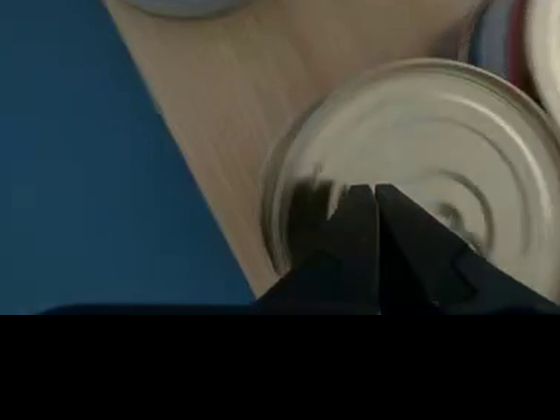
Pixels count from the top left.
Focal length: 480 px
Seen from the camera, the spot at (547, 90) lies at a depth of 13 centimeters.
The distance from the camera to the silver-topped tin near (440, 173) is 12 centimeters.
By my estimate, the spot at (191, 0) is 17 centimeters from the camera.
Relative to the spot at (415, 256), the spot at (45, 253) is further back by 16 centimeters.
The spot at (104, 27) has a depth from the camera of 24 centimeters.
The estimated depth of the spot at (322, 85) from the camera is 20 centimeters.
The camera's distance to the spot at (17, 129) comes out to 23 centimeters.
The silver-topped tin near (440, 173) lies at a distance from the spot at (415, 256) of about 6 centimeters.
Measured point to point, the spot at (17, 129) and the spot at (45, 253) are 6 centimeters apart.
